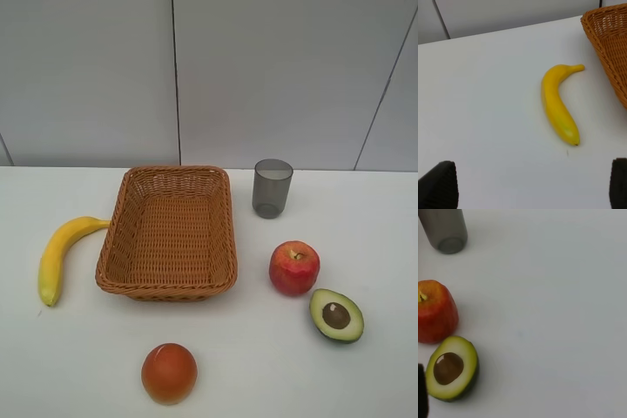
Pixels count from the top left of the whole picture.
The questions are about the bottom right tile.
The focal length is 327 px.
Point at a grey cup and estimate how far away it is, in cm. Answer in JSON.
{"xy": [439, 216], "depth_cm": 51.3}
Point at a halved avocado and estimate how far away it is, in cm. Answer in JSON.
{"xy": [452, 367], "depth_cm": 36.9}
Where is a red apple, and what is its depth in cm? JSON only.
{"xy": [426, 310], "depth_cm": 40.1}
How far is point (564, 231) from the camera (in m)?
0.616
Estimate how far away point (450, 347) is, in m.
0.397
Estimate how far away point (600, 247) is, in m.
0.583
